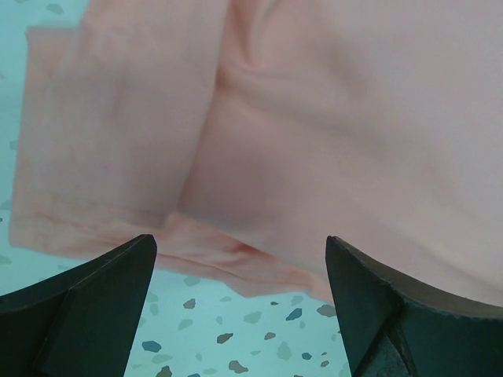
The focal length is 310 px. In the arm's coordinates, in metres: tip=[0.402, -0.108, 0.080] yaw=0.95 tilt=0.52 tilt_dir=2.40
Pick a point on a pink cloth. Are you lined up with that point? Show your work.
Pink cloth: pixel (284, 125)
Going straight down, the gripper lands at: (236, 195)
Offset right in the picture ≈ 0.032 m
Offset up in the picture ≈ 0.048 m
Picture right, in the arm's axes = (cos(yaw), sin(yaw)) = (cos(0.95), sin(0.95)) = (0.582, 0.813)
Picture up, in the arm's axes = (-sin(yaw), cos(yaw)) = (-0.813, 0.582)
Move = offset right × picture right + offset up × picture up = 0.032 × (0.582, 0.813) + 0.048 × (-0.813, 0.582) = (-0.020, 0.054) m
Goal = tip + move = (0.402, -0.108) + (-0.020, 0.054) = (0.382, -0.054) m
Distance to move = √((-0.020)² + 0.054²) = 0.058 m
Lined up (within 0.02 m)? 0.058 ≥ 0.02, so no
